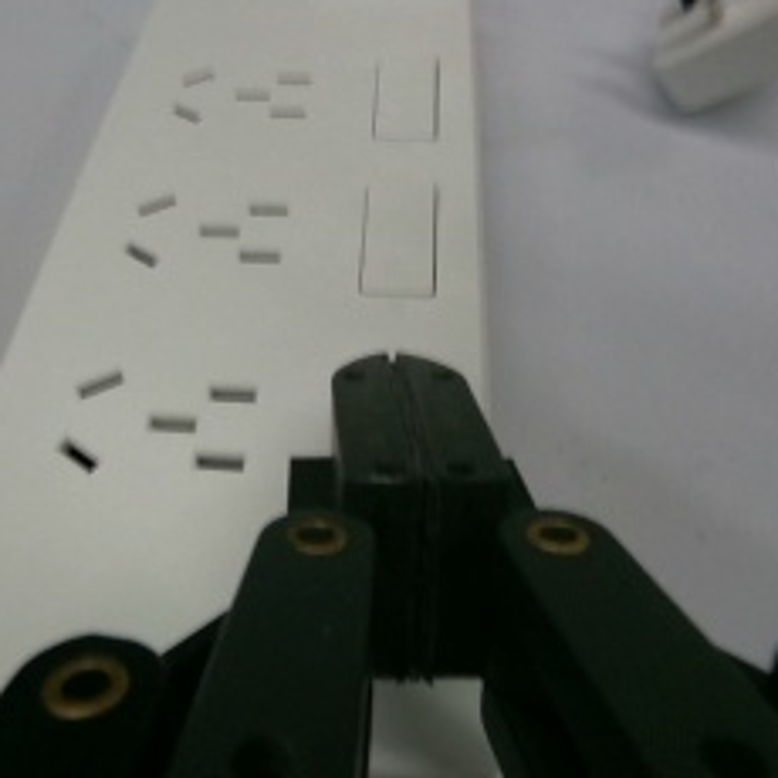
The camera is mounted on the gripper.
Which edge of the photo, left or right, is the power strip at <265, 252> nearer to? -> left
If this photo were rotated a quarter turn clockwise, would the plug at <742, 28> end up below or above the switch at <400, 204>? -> below
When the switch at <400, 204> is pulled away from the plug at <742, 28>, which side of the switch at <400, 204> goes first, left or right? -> left
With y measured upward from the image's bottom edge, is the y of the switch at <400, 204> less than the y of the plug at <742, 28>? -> yes
